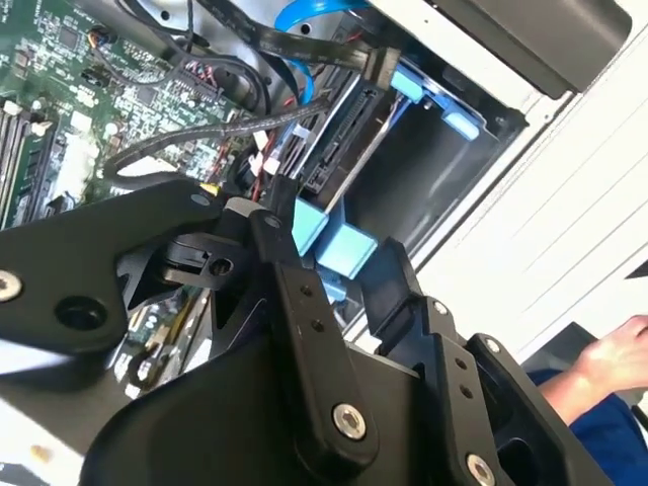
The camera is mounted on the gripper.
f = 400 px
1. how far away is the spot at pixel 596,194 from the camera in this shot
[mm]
349
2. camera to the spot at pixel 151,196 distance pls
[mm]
98
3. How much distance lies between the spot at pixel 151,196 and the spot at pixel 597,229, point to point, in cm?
40.0
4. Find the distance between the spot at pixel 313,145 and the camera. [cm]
18.9
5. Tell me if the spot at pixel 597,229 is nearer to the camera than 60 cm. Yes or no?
Yes
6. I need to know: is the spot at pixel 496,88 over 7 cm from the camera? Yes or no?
Yes
